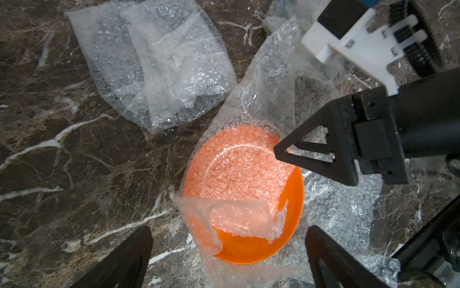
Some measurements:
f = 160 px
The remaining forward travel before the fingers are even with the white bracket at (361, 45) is 3.4in.
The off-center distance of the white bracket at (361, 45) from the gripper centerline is 4.2in to the right.
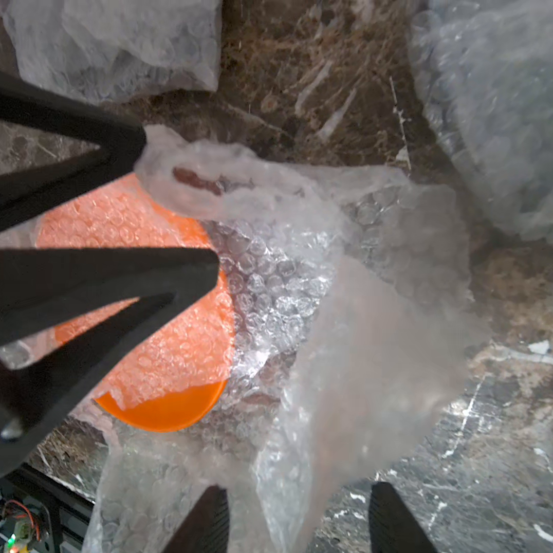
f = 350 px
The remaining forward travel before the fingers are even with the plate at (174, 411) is 4.0in.
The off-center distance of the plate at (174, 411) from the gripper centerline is 3.0in to the left.
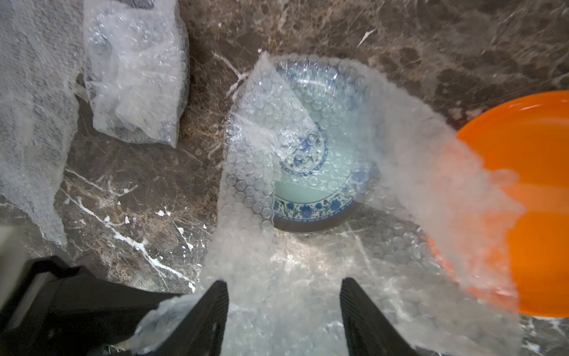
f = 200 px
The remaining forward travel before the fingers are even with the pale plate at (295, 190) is 4.6in.
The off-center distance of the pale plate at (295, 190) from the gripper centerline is 0.4in to the right.
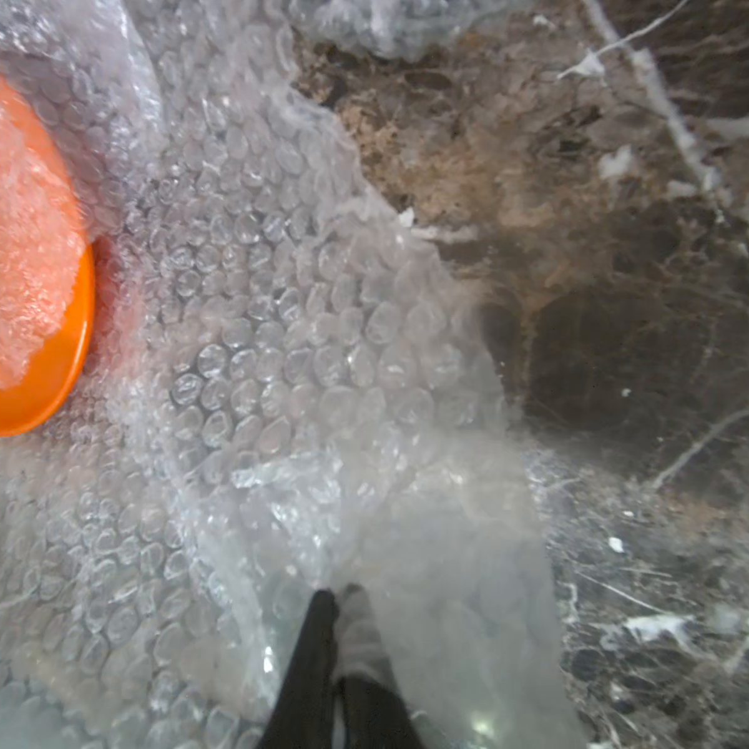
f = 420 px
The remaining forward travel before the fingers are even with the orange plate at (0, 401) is 4.1in.
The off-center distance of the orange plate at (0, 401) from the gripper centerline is 6.3in to the left.
